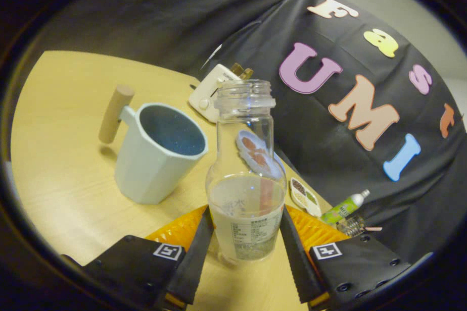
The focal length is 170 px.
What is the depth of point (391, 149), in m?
0.654
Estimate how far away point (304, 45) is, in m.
0.801
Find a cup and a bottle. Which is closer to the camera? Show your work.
Cup: pixel (173, 154), depth ≈ 13.3 cm
Bottle: pixel (245, 177), depth ≈ 10.4 cm
Depths: 10.4 < 13.3
Closer to the camera: bottle
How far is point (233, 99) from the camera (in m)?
0.098
